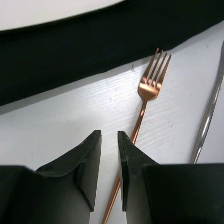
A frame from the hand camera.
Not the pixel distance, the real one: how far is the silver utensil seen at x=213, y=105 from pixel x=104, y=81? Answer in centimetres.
14.1 cm

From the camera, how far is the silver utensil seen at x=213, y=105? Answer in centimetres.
22.7 cm

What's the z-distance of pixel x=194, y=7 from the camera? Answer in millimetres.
231 mm

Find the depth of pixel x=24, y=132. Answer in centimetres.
20.8 cm

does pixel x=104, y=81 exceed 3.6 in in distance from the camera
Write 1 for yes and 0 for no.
1

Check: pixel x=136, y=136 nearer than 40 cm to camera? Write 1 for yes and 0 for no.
1

